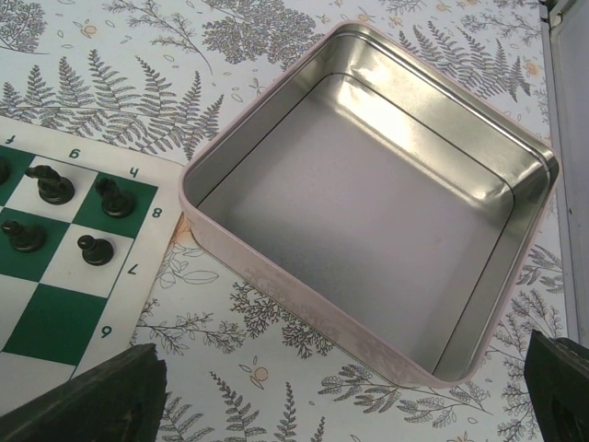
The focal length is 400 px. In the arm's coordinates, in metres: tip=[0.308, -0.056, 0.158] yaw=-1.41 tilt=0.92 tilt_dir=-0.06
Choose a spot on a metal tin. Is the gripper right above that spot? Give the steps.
Metal tin: at (367, 189)
Where the gripper would land: (287, 391)
Error right in the image ≈ 0.050 m
Error up in the image ≈ 0.137 m
Image right, in the arm's axes = (cos(yaw), sin(yaw)) = (cos(-1.41), sin(-1.41)) = (0.160, -0.987)
Image up, in the arm's axes = (-sin(yaw), cos(yaw)) = (0.987, 0.160)
Move = error right × image right + error up × image up = 0.050 × (0.160, -0.987) + 0.137 × (0.987, 0.160) = (0.143, -0.027) m
Goal = tip + move = (0.308, -0.056) + (0.143, -0.027) = (0.451, -0.083) m
Distance to move = √(0.143² + (-0.027)²) = 0.146 m
Lined up (within 0.02 m)? 0.146 ≥ 0.02, so no
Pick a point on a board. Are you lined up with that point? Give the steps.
Board: at (47, 308)
Where the gripper would land: (287, 391)
Error right in the image ≈ -0.133 m
Error up in the image ≈ 0.039 m
Image right, in the arm's axes = (cos(yaw), sin(yaw)) = (cos(-1.41), sin(-1.41)) = (0.160, -0.987)
Image up, in the arm's axes = (-sin(yaw), cos(yaw)) = (0.987, 0.160)
Move = error right × image right + error up × image up = -0.133 × (0.160, -0.987) + 0.039 × (0.987, 0.160) = (0.017, 0.138) m
Goal = tip + move = (0.308, -0.056) + (0.017, 0.138) = (0.325, 0.082) m
Distance to move = √(0.017² + 0.138²) = 0.139 m
Lined up (within 0.02 m)? 0.139 ≥ 0.02, so no
